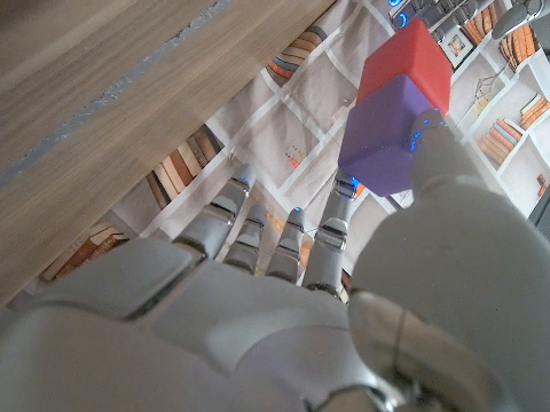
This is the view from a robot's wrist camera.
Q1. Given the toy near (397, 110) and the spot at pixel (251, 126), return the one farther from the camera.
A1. The spot at pixel (251, 126), by depth.

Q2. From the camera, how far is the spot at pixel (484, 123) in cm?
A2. That's 67.5cm.

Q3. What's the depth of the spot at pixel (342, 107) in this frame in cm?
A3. Roughly 63.0cm from the viewpoint.

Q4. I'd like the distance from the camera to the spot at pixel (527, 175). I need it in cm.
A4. About 68.7cm.

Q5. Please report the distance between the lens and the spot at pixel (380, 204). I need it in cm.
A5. I'd say 62.1cm.

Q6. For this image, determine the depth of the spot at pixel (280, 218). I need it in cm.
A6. 58.0cm.

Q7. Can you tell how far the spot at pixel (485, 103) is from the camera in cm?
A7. It's roughly 67.7cm from the lens.

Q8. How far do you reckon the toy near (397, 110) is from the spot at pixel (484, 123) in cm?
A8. Around 80.8cm.

